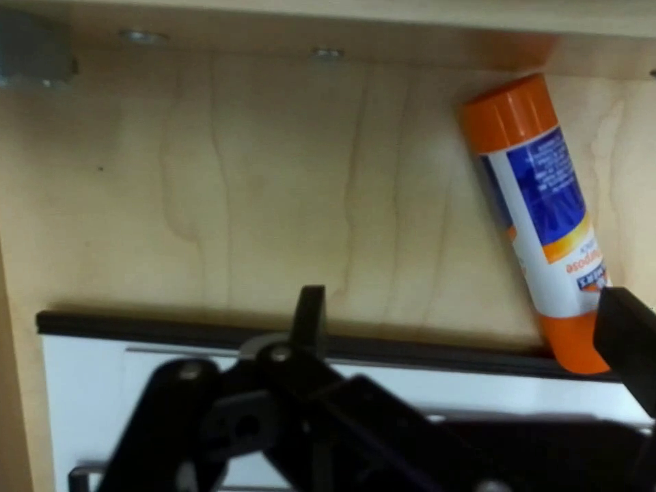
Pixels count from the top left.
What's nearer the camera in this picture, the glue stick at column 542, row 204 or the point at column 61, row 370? glue stick at column 542, row 204
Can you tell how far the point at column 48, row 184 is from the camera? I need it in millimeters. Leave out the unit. 184
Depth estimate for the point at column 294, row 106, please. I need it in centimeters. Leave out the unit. 17.3
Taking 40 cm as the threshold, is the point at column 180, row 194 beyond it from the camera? no
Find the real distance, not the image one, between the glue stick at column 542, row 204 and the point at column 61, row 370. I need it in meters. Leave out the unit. 0.183
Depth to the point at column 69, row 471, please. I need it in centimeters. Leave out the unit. 20.6
